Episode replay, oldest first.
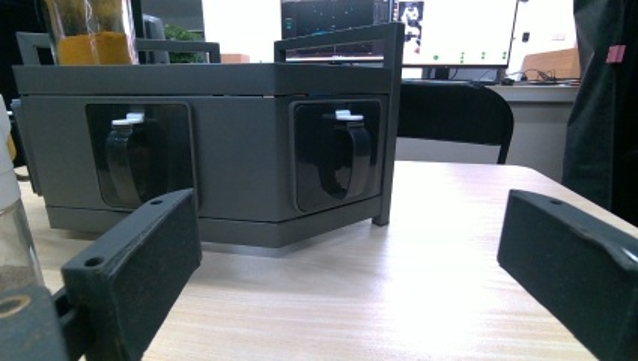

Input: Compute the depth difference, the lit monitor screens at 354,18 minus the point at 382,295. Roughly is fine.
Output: roughly 158 cm
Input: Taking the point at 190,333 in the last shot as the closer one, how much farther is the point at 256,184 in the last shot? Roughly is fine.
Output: roughly 6 cm
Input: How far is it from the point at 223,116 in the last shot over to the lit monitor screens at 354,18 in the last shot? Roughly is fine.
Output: roughly 179 cm
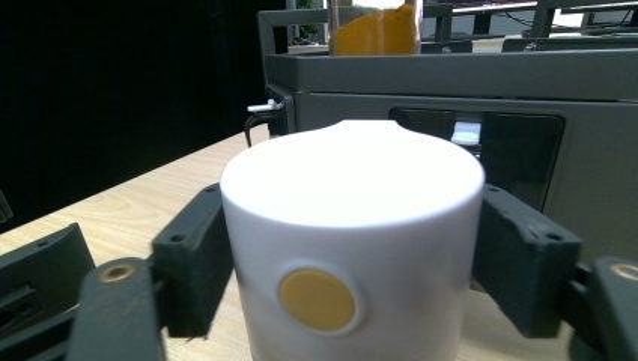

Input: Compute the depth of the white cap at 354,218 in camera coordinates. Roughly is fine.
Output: roughly 6 cm
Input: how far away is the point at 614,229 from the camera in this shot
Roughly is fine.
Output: roughly 15 cm
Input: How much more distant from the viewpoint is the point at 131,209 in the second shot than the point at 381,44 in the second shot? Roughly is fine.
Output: roughly 15 cm
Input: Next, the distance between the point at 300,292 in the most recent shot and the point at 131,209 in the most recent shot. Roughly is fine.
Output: roughly 32 cm
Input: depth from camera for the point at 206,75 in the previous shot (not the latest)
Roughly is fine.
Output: roughly 23 cm
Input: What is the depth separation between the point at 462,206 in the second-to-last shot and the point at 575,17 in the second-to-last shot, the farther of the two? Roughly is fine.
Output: roughly 77 cm
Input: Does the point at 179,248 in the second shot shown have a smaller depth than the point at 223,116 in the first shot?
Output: yep
